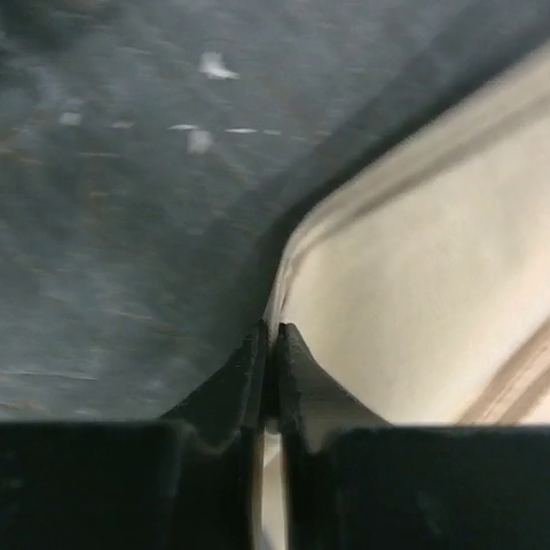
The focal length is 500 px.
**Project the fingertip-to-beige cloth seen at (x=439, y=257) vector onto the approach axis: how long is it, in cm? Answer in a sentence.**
The beige cloth seen at (x=439, y=257) lies ahead of the gripper tips, along the gripper axis, by 7.4 centimetres.

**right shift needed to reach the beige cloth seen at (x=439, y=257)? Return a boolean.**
True

